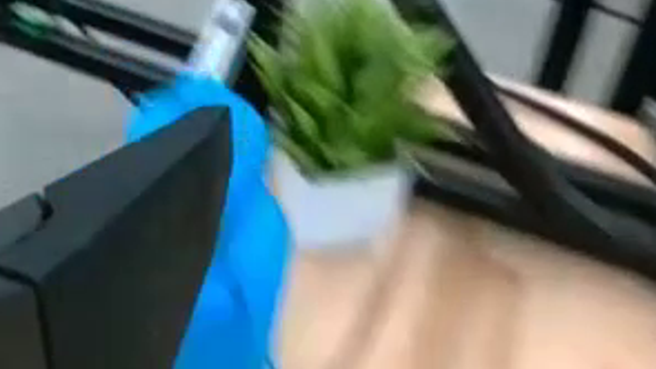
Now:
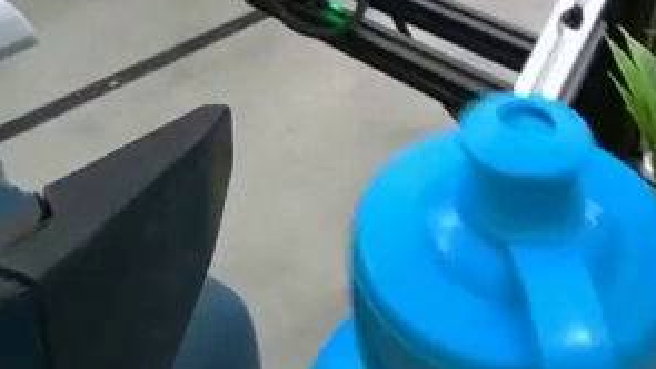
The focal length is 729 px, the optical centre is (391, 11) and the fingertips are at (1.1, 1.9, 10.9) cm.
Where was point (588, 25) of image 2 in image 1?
[234, 29]
